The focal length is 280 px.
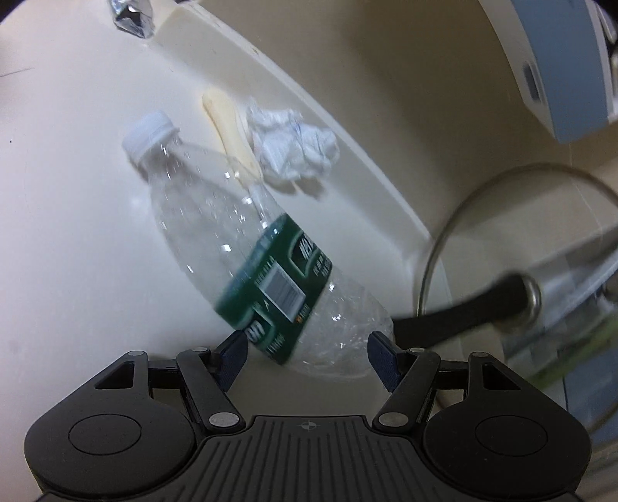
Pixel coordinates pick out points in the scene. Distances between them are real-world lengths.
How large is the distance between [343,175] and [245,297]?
0.220 m

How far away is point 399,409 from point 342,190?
31.3 centimetres

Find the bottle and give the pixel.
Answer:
[247, 251]

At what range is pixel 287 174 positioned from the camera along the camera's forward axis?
0.247m

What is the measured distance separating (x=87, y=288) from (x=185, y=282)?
58mm

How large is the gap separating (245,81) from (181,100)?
69 millimetres

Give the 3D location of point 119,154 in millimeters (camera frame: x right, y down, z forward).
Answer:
(-116, -69, 141)

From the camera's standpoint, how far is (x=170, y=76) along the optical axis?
0.197 meters

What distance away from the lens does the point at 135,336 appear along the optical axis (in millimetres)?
119

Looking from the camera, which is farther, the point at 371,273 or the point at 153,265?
the point at 371,273

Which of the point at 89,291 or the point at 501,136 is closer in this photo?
the point at 89,291

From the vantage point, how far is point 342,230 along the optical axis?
1.054ft

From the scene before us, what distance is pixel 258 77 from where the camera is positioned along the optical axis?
0.231 m

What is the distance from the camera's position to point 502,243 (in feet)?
1.197

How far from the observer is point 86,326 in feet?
0.331

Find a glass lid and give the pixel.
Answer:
[514, 294]

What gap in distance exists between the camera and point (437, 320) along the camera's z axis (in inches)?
10.81

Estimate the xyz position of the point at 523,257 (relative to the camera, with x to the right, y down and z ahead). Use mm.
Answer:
(314, -13, 336)

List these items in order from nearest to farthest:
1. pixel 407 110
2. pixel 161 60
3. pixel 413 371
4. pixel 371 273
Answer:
pixel 413 371, pixel 161 60, pixel 407 110, pixel 371 273
